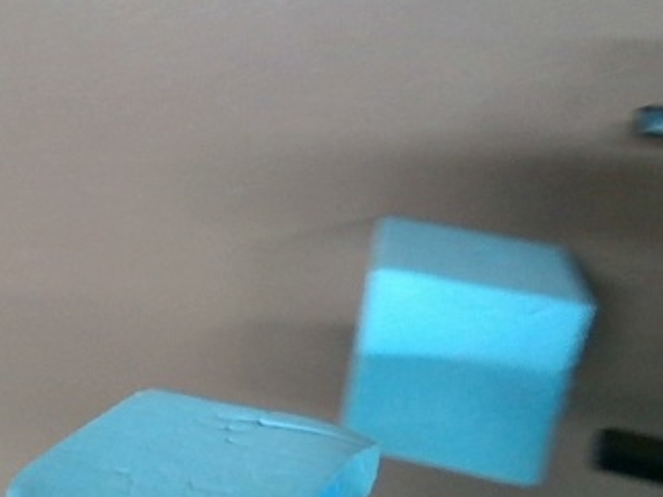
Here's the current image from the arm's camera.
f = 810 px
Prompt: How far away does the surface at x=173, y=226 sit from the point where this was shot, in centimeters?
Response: 30.4 cm.

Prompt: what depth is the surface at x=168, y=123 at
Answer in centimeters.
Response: 29.2 cm.

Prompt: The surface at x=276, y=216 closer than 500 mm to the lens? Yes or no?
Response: Yes.

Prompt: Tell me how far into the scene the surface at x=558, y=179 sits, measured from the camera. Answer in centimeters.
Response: 28.4 cm.

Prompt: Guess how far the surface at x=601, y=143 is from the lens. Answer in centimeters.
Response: 27.9 cm.

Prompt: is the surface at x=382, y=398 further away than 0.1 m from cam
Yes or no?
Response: Yes.

